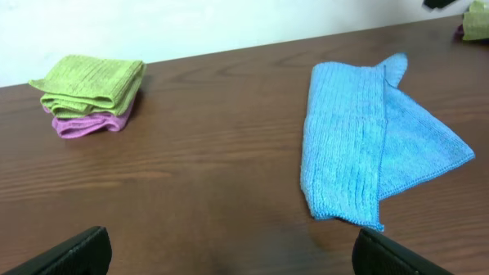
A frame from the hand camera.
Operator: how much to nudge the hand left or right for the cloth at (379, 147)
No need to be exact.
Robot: right by 7 inches
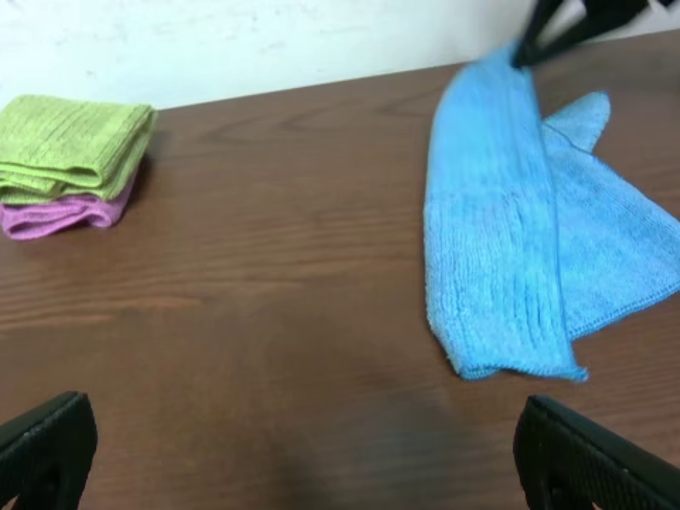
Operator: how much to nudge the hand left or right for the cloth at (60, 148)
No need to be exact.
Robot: left by 8 inches
